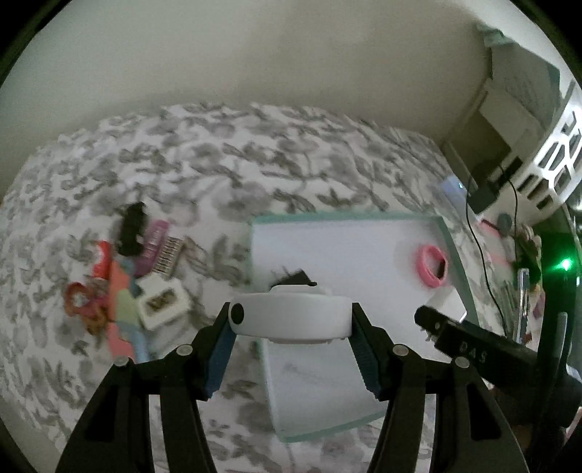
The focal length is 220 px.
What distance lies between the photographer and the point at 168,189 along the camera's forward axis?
0.857 ft

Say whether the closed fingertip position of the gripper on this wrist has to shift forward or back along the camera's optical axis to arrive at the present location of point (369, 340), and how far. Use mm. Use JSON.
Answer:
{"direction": "back", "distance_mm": 48}

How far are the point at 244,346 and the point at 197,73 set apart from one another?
0.52m

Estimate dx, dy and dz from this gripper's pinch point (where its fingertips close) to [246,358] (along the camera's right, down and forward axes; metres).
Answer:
(-0.043, 0.072, 0.068)

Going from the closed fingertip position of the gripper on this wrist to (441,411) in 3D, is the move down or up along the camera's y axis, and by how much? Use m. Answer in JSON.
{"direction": "down", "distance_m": 0.021}

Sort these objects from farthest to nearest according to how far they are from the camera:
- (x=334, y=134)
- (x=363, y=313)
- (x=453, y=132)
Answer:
(x=453, y=132) > (x=334, y=134) > (x=363, y=313)

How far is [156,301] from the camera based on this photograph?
19.3 cm

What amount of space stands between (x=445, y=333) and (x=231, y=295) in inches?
7.73

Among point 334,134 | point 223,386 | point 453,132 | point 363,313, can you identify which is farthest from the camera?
point 453,132

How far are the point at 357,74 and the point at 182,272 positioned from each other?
52.8cm

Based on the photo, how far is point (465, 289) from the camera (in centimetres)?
24.9

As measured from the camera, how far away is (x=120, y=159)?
28.7 centimetres

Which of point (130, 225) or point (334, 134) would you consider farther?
point (334, 134)

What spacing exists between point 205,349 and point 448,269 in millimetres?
343

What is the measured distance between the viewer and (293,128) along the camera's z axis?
14.53 inches

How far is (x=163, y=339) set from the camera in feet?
0.62

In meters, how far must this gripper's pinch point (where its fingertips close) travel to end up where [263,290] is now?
0.10

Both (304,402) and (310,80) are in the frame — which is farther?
(310,80)

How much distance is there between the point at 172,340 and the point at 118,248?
0.398 feet

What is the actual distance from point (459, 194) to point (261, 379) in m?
0.46

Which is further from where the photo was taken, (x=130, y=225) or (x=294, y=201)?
(x=294, y=201)

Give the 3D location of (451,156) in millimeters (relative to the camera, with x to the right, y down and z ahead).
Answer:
(474, -274, 490)

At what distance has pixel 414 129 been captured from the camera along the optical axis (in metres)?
0.50

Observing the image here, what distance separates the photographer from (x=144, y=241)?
0.720 ft

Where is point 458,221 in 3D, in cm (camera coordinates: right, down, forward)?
(32.7, -5.5, 34.2)

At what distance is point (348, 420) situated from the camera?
17.7cm

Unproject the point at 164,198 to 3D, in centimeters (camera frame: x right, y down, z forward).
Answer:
(-16.8, -6.8, 26.1)
